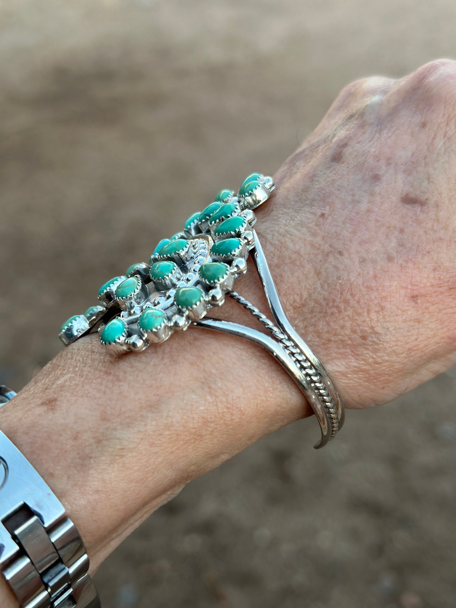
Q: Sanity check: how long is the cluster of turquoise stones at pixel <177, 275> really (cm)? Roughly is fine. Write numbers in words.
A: seven centimetres
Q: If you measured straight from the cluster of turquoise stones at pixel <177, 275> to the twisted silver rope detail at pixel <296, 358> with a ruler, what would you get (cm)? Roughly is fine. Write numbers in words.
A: four centimetres
